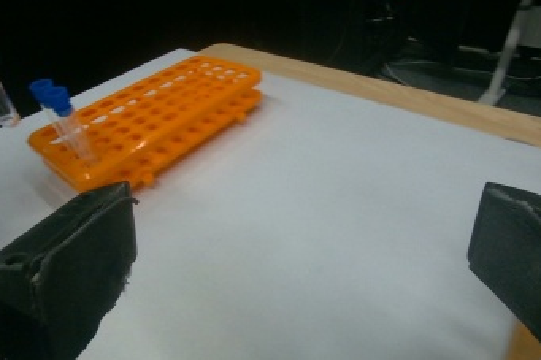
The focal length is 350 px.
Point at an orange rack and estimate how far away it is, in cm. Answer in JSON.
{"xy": [151, 122], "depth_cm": 35.0}
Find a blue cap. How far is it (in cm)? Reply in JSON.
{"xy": [54, 95], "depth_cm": 25.8}
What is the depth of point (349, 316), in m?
0.228
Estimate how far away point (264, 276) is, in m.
0.258
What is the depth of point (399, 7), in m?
1.850
